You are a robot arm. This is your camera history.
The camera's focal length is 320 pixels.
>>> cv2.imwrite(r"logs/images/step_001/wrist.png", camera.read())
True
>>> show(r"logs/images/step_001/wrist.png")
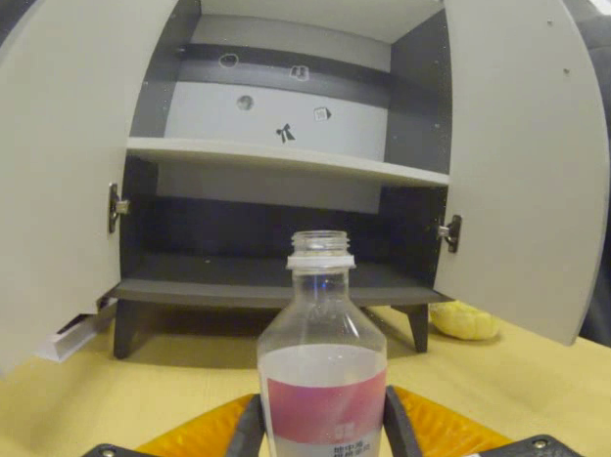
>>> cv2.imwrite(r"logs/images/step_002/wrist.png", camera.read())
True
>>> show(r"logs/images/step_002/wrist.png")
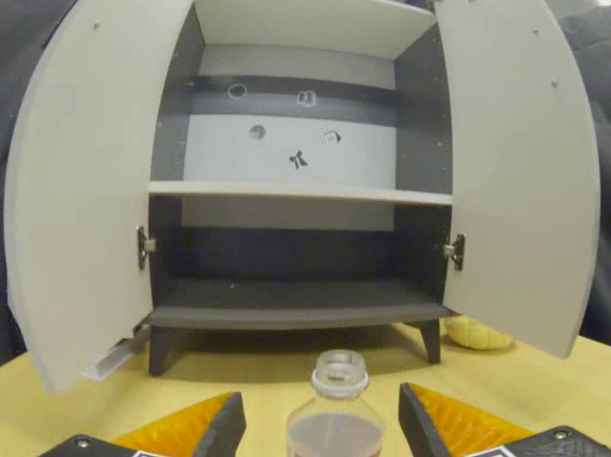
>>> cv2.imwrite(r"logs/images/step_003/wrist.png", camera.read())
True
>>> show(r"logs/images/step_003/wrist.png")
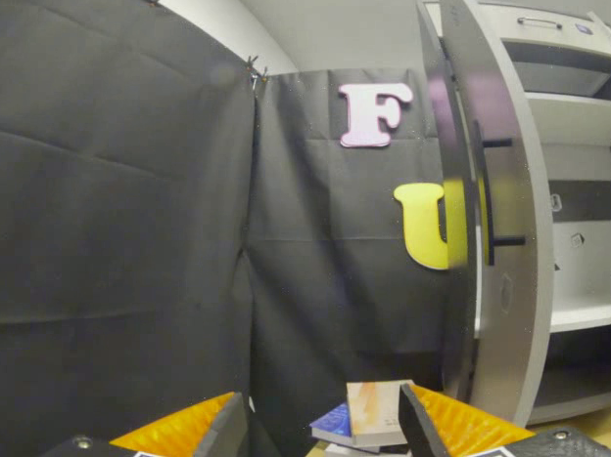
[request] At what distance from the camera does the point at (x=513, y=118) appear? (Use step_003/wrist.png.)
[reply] ~8.9 in
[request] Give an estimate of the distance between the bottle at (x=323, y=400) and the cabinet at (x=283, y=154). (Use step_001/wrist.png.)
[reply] ~7.0 in
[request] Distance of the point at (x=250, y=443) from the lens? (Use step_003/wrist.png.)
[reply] ~37.5 in
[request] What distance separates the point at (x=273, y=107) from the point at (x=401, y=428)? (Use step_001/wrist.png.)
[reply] ~13.8 in
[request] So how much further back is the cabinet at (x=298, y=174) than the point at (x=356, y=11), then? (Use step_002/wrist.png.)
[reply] ~4.5 in
